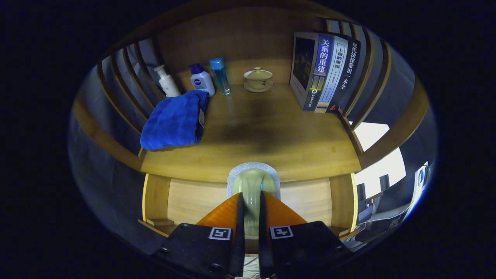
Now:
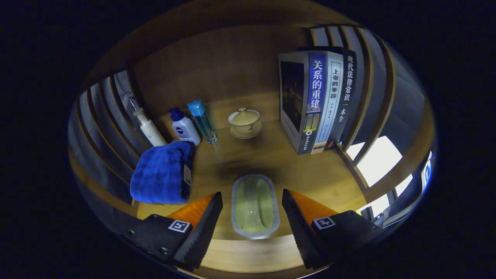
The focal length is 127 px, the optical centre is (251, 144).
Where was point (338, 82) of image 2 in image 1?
[342, 57]
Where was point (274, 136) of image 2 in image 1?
[283, 95]
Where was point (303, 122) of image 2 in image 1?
[310, 81]
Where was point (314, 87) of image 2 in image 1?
[321, 57]
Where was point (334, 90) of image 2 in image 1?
[338, 62]
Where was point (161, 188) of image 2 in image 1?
[177, 127]
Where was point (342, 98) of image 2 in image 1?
[345, 70]
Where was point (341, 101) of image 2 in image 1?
[343, 72]
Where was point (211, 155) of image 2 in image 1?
[224, 105]
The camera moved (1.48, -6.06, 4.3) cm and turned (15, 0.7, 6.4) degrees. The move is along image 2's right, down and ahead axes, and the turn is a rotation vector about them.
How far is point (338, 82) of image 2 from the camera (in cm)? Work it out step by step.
Same point in image 1: (342, 57)
Lens distortion: too large to triangulate
Estimated depth: about 14.9 cm
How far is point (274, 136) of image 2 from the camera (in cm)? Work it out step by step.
Same point in image 1: (283, 95)
Lens distortion: too large to triangulate
Estimated depth: about 35.5 cm
